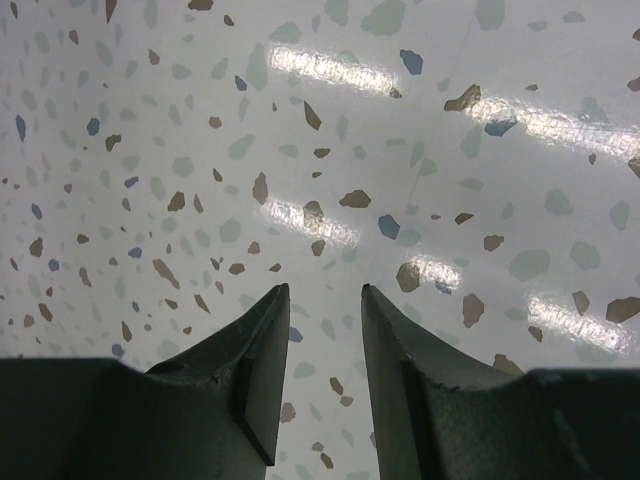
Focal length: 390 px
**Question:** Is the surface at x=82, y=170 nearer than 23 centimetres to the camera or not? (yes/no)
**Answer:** no

